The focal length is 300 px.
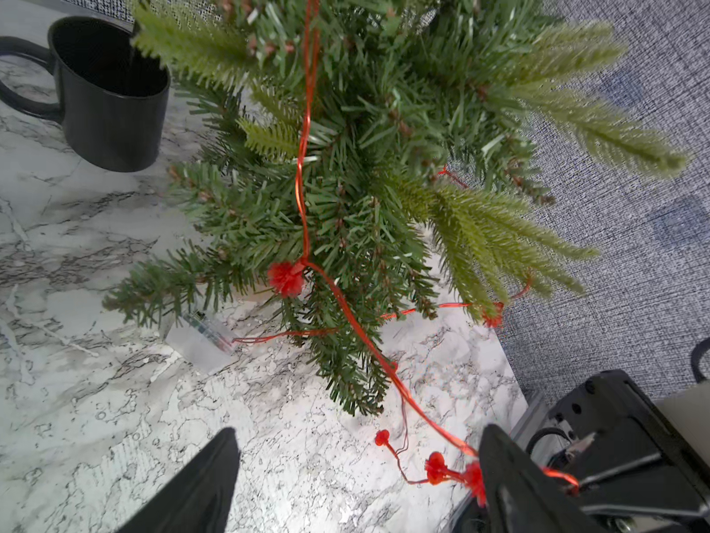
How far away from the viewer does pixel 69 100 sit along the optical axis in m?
0.251

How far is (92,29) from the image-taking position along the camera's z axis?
0.259 metres

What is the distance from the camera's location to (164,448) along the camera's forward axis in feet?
0.822

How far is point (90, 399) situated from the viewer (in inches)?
9.22

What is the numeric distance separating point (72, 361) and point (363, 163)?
27.2cm

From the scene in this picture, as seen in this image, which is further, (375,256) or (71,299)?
(71,299)

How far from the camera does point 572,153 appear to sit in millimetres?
590

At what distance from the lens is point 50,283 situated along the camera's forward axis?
24.6 cm

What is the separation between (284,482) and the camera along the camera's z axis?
297 mm

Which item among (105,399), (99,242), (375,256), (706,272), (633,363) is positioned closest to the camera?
(375,256)

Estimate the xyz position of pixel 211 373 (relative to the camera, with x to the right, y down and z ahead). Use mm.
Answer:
(-142, 100, 292)

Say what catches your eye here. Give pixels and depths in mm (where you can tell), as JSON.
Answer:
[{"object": "string lights", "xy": [303, 185]}, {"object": "clear box", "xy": [202, 339]}, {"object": "black mug", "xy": [111, 101], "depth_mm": 244}]

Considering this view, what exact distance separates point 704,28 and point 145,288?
787mm

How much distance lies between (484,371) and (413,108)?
56.3 cm

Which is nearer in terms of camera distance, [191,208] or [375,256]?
[191,208]

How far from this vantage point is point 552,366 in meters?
0.650

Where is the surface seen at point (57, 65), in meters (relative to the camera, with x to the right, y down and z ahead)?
(-0.230, -0.145, 0.231)

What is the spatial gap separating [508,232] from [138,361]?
31.8 cm
